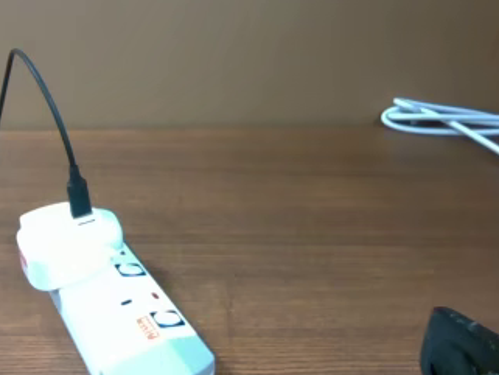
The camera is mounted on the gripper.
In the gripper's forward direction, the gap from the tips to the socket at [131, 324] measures 0.165 metres.
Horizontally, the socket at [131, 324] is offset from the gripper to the left.
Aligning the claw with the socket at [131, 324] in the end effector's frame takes 0.031 metres to the left and 0.159 metres down.
